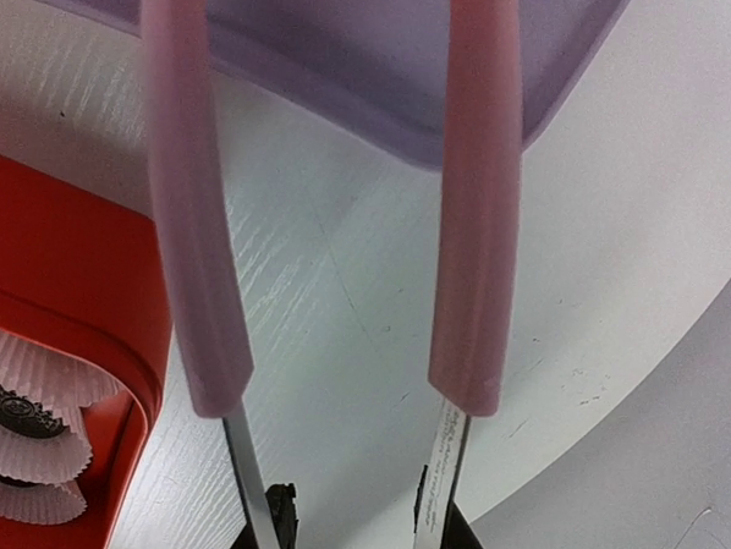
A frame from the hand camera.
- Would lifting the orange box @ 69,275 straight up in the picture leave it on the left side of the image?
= yes
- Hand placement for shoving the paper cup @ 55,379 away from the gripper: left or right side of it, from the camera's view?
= right
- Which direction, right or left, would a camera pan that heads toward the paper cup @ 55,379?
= left
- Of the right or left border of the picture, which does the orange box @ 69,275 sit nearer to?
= left
